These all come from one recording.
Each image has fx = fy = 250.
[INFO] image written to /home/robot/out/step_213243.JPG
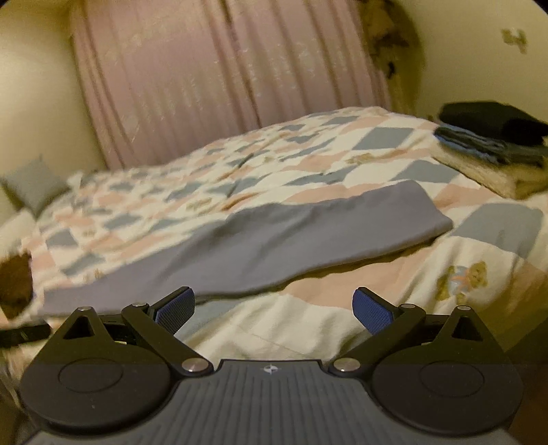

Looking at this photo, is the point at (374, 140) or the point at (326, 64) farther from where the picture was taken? point at (326, 64)
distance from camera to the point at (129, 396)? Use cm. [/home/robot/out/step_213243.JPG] 4
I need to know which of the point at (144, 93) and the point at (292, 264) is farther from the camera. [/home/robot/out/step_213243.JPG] point at (144, 93)
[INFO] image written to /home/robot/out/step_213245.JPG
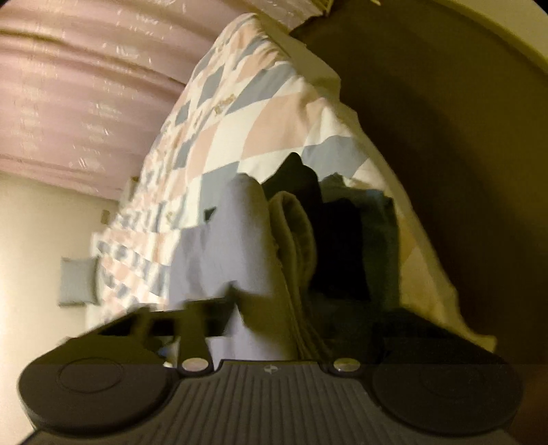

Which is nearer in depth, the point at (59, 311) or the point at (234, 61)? point at (234, 61)
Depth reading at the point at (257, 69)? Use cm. 54
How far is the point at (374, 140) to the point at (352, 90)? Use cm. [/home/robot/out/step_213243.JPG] 154
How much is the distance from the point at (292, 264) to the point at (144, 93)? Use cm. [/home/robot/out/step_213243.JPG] 223
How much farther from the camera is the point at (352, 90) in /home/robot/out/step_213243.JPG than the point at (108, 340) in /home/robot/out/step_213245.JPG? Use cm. 183
